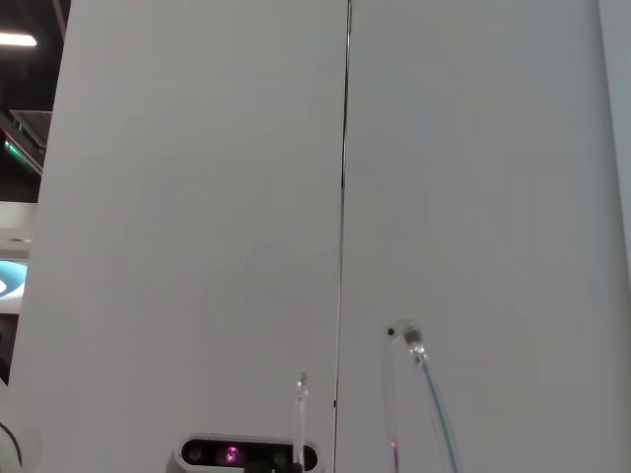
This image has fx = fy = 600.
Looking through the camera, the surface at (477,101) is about 0.82 meters away.
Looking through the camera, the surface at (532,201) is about 0.79 meters away.
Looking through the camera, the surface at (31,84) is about 4.99 meters away.
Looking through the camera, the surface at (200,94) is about 0.83 meters away.
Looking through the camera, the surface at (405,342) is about 0.77 meters away.
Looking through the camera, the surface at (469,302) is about 0.78 meters away.
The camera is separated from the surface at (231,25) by 0.85 meters.
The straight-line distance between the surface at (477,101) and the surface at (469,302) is 0.27 meters.
